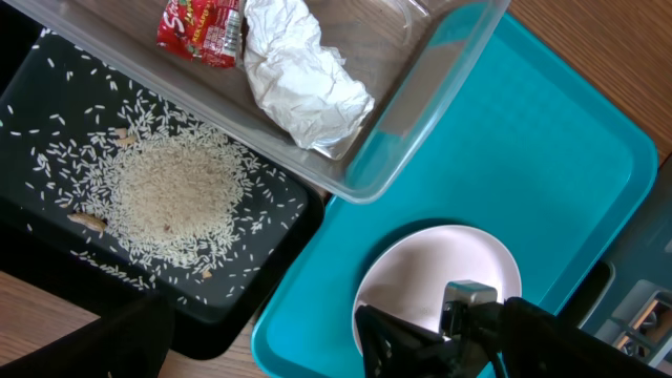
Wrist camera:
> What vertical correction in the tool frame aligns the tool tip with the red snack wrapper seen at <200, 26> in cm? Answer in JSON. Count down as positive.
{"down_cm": -7.1}
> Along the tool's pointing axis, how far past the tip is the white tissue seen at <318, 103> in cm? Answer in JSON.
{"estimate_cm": 19.0}
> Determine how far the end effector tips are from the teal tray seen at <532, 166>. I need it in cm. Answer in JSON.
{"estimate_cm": 33.9}
